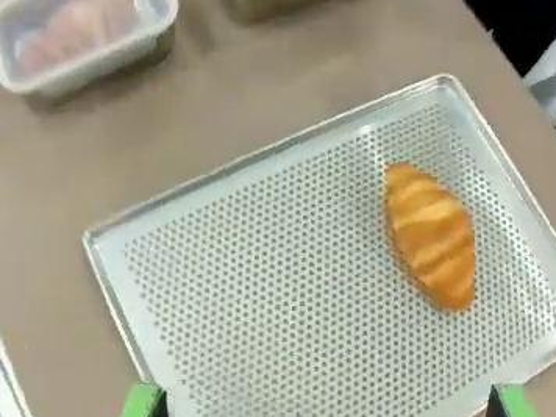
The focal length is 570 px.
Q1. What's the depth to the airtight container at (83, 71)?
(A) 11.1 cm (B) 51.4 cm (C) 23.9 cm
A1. B

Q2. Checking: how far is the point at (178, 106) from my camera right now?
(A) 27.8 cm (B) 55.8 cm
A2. B

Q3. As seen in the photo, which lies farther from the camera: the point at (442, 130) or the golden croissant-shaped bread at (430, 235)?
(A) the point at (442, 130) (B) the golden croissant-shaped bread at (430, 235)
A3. A

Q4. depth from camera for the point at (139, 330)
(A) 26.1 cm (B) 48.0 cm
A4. B

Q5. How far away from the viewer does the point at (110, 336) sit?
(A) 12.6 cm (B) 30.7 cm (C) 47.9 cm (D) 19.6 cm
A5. C

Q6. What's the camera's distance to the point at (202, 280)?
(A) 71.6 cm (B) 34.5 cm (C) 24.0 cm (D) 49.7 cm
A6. D

